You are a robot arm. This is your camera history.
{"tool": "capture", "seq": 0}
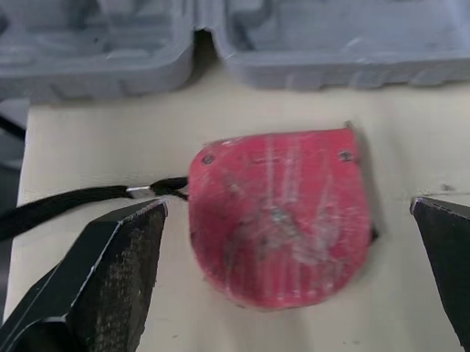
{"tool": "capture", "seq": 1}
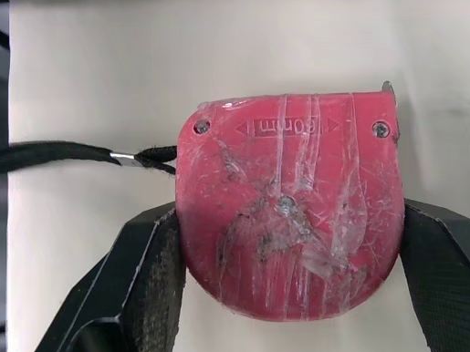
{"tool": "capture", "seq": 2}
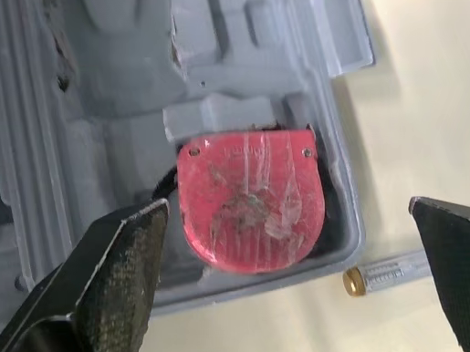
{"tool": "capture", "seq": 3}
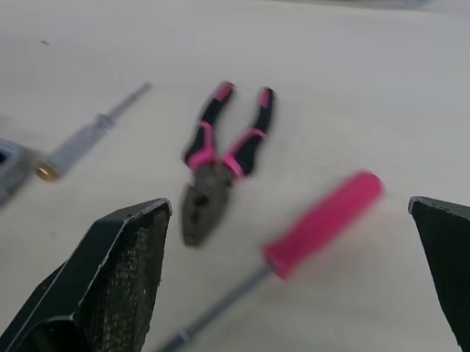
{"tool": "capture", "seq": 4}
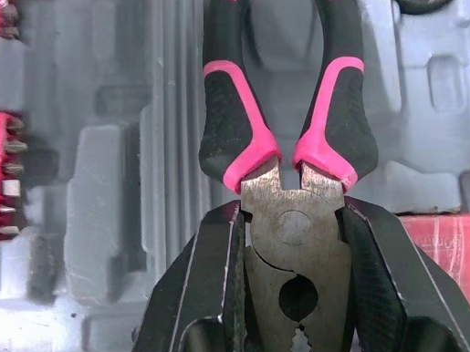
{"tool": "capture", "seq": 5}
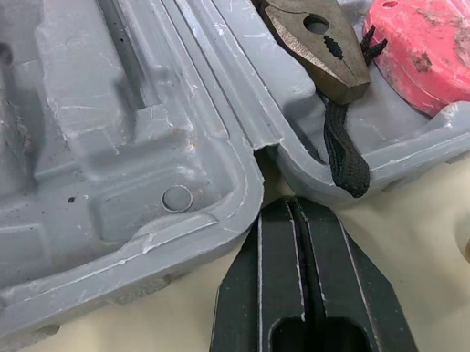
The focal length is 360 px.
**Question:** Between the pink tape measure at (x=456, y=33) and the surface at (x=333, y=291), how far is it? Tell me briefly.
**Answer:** Around 95 millimeters.

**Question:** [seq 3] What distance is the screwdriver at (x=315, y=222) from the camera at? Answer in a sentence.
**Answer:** The screwdriver at (x=315, y=222) sits about 208 millimeters away.

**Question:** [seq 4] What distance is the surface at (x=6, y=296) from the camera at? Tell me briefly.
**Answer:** 140 millimeters, roughly.

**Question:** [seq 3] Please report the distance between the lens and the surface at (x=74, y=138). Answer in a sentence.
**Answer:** I'd say 297 millimeters.

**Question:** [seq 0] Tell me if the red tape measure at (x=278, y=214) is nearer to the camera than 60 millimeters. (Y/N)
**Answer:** N

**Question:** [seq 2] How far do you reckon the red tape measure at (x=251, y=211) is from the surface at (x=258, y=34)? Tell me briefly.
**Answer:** 87 millimeters

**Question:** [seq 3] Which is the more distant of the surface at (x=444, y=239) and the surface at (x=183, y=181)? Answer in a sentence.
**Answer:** My answer is the surface at (x=183, y=181).

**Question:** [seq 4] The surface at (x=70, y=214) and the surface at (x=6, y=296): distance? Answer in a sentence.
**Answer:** It comes to 40 millimeters.

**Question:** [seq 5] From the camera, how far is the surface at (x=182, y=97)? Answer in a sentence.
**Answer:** The surface at (x=182, y=97) sits about 96 millimeters away.

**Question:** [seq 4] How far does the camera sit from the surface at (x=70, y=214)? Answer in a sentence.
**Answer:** It's about 142 millimeters away.

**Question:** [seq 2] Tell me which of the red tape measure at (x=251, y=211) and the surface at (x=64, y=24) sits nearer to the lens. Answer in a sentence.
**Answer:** I'd say the red tape measure at (x=251, y=211).

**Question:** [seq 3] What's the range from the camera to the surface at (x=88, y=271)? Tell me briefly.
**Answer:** About 62 millimeters.

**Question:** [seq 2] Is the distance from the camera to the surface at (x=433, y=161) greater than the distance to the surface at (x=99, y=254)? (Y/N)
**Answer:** Y

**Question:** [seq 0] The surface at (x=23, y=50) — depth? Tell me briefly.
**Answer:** 162 millimeters from the camera.

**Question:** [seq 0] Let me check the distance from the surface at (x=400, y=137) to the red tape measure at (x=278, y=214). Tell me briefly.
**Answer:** Somewhere around 68 millimeters.

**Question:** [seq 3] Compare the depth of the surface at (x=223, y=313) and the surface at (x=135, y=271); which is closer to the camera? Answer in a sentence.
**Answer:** The surface at (x=135, y=271) is in front.

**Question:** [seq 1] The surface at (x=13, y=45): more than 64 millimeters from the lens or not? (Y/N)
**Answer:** Y

